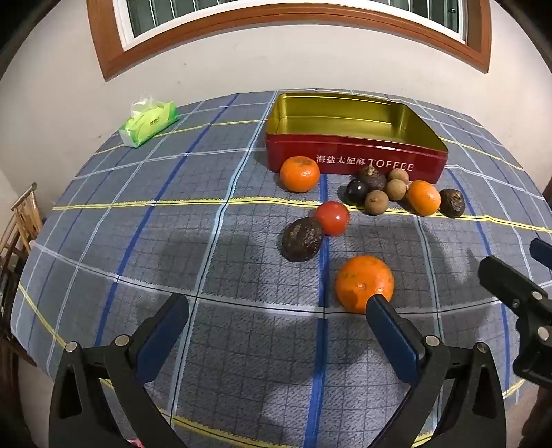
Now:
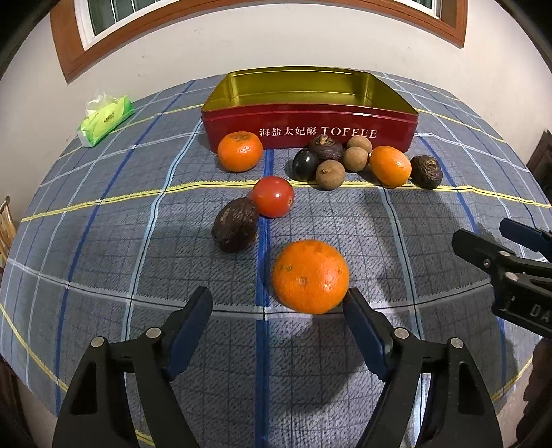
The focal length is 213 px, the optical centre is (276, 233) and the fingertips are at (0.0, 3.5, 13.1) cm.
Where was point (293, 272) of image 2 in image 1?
[356, 279]
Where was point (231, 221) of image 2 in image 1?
[304, 236]
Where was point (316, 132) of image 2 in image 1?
[364, 163]
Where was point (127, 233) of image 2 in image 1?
[190, 236]
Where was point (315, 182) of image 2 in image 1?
[363, 208]
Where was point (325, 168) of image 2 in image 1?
[374, 197]
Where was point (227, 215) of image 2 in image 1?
[299, 231]
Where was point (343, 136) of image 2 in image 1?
[386, 168]
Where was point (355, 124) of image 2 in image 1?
[396, 158]
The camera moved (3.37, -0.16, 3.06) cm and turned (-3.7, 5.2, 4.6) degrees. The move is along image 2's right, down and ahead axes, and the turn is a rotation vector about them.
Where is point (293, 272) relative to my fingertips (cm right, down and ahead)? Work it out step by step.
In image 1: (356, 279)
Lens distortion: too large to triangulate
Estimated depth ≈ 10.5 cm
Right of the camera = (x - centre x) * depth / focal length = (293 - 276) * 10.5 / 213 = 0.8 cm
Down from the camera = (y - centre y) * depth / focal length = (272 - 233) * 10.5 / 213 = 1.9 cm
From the fingertips = (right, down, depth) - fingertips = (0.8, 1.9, 10.5) - (0.0, 3.5, 13.1) = (0.8, -1.6, -2.6) cm
Is that point where the fingertips would close? no
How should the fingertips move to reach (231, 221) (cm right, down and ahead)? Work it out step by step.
In image 1: (304, 236)
Lens distortion: small
With the camera's turn undone = (304, 236) rotated by (3.7, -5.2, -4.6) degrees = (284, 221)
Disparity in x = 284 - 231 = 53 px
Pixels from centre = 284 - 276 = 8 px
Depth = (focal length * move right - pixels from centre * move ahead) / disparity = (213 * 3.37 - 8 * 3.06) / 53 = (717.81 - 24.48) / 53 = 693.33 / 53 = 13.1 cm
Right of the camera = (x - centre x) * depth / focal length = (231 - 276) * 13.1 / 213 = -2.8 cm
Down from the camera = (y - centre y) * depth / focal length = (221 - 233) * 13.1 / 213 = -0.7 cm
From the fingertips = (right, down, depth) - fingertips = (-2.8, -0.7, 13.1) - (0.0, 3.5, 13.1) = (-2.8, -4.2, 0.0) cm
Is that point where the fingertips would close? no
